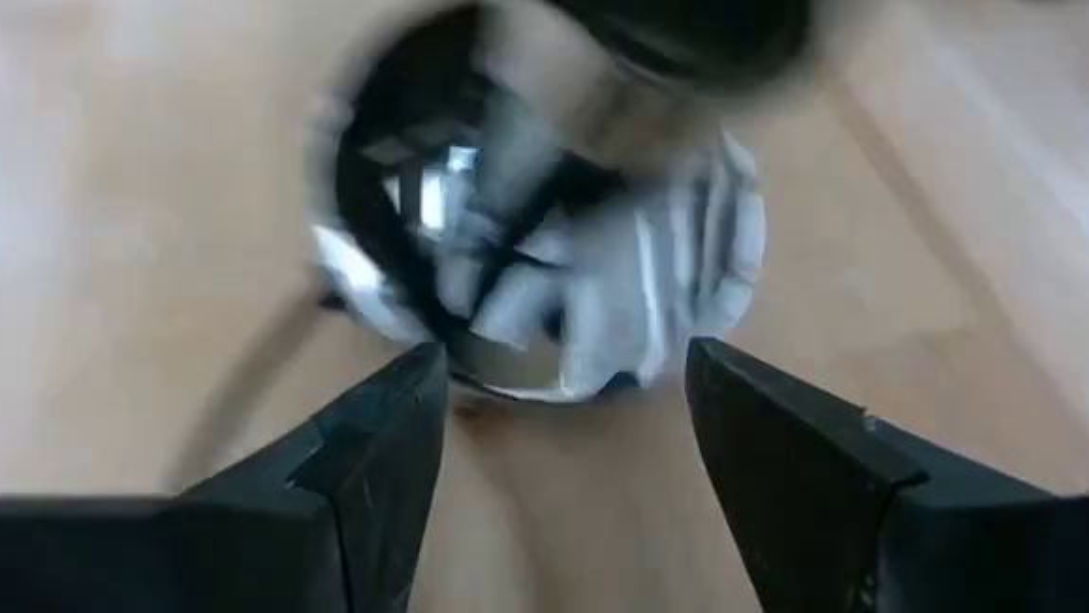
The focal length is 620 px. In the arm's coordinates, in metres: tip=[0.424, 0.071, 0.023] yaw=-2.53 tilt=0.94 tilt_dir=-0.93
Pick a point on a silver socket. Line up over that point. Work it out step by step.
Silver socket: at (542, 258)
Where the gripper would land: (564, 433)
Offset right in the image ≈ -0.004 m
Offset up in the image ≈ 0.026 m
Image right, in the arm's axes = (cos(yaw), sin(yaw)) = (cos(-2.53), sin(-2.53)) = (-0.819, -0.574)
Image up, in the arm's axes = (-sin(yaw), cos(yaw)) = (0.574, -0.819)
Move = offset right · image right + offset up · image up = -0.004 · (-0.819, -0.574) + 0.026 · (0.574, -0.819) = (0.018, -0.019) m
Goal = tip + move = (0.424, 0.071) + (0.018, -0.019) = (0.442, 0.052) m
Length of the move = √(0.018² + (-0.019)²) = 0.026 m
Lined up to begin with (within 0.02 m)? 0.026 ≥ 0.02, so no
